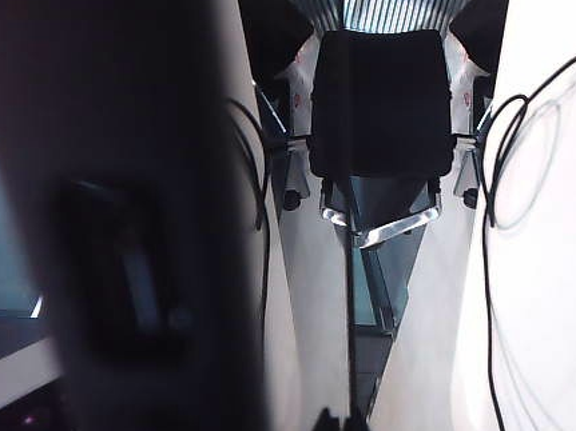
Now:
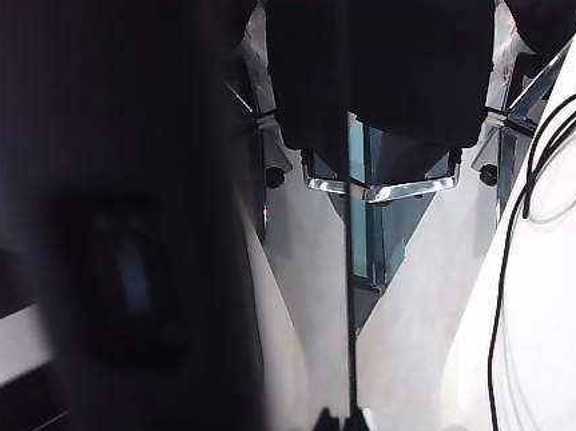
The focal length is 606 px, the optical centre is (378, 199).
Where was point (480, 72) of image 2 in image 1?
[437, 100]
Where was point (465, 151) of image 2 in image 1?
[443, 179]
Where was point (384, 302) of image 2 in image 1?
[398, 346]
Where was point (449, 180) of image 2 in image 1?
[433, 211]
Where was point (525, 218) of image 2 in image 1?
[493, 226]
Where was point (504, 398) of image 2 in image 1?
[509, 405]
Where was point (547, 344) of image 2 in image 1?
[535, 342]
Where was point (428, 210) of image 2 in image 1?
[421, 245]
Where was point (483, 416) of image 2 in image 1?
[493, 428]
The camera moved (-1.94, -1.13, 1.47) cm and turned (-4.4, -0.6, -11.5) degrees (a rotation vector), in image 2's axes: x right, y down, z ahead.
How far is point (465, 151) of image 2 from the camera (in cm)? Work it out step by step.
Match in image 1: (443, 179)
Lens distortion: small
Corrected for the turn = (443, 179) rotated by (4.4, 0.6, 11.5) degrees = (457, 147)
Shift in x = 457 - 465 = -8 px, too small to triangulate
Depth by eye ~ 212.3 cm
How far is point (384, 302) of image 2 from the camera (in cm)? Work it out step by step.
Match in image 1: (398, 346)
Lens distortion: small
Corrected for the turn = (398, 346) rotated by (4.4, 0.6, 11.5) degrees = (379, 299)
Shift in x = 379 - 384 = -5 px, too small to triangulate
Depth by eye ~ 289.1 cm
